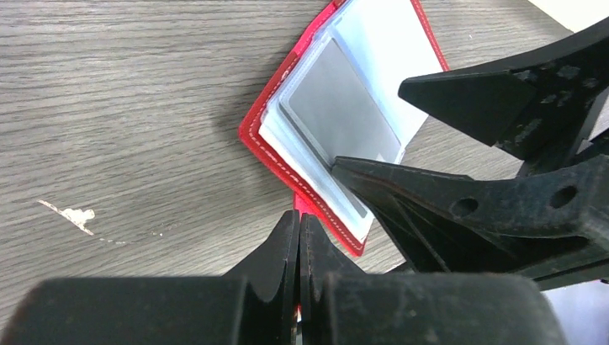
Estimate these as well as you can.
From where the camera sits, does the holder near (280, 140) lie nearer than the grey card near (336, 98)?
yes
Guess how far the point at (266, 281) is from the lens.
7.8 cm
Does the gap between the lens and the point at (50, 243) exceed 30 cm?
no
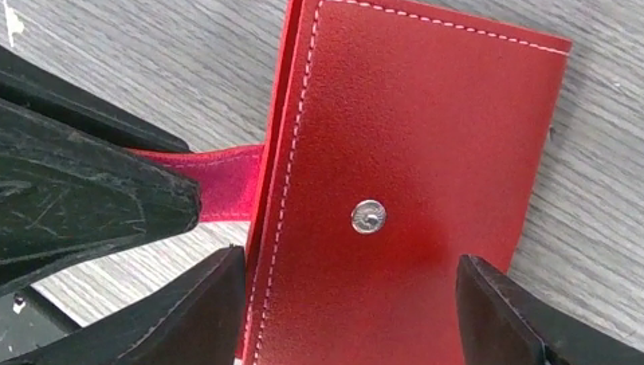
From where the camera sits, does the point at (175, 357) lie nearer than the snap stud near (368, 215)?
yes
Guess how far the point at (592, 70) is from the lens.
15.7 cm
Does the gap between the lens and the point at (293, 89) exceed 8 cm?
yes
